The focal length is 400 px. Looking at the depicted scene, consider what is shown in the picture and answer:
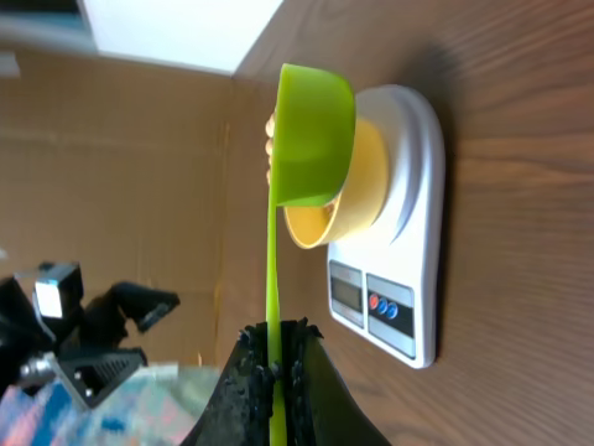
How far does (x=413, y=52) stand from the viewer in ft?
1.149

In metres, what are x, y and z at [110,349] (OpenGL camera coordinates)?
(-0.175, -0.119, -0.364)

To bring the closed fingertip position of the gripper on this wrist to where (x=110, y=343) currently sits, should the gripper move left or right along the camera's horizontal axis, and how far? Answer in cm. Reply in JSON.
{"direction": "left", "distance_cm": 20.4}

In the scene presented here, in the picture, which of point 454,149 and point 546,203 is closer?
point 546,203

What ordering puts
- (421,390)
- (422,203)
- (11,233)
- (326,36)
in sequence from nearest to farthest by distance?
1. (422,203)
2. (421,390)
3. (326,36)
4. (11,233)

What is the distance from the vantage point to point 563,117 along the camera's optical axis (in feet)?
0.740

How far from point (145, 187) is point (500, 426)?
0.960 metres

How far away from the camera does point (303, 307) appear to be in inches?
21.50

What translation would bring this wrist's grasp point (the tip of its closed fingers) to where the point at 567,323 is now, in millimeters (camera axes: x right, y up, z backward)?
(147, -18, -123)

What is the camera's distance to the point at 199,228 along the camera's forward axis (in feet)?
3.570

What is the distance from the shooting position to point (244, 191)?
2.923 feet

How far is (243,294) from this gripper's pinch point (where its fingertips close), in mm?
779

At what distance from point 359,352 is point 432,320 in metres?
0.128

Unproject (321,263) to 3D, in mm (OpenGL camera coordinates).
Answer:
(29, -50, -502)

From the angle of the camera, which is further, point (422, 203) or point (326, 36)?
point (326, 36)

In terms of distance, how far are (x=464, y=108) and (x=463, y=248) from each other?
0.324 ft

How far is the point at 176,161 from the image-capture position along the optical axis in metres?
1.050

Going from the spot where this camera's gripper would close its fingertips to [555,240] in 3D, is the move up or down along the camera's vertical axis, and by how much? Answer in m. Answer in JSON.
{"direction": "up", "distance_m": 0.025}

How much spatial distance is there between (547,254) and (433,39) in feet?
0.632

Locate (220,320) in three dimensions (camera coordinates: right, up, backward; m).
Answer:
(-0.208, -0.264, -1.081)

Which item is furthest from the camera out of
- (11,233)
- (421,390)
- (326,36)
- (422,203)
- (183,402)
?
(183,402)

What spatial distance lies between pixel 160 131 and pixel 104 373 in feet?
2.586

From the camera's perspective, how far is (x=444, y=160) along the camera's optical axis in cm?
30.0

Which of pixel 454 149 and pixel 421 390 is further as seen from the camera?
pixel 421 390

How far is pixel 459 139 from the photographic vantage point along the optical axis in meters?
0.295

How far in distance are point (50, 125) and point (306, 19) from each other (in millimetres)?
715

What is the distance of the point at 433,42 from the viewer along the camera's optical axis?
327 millimetres
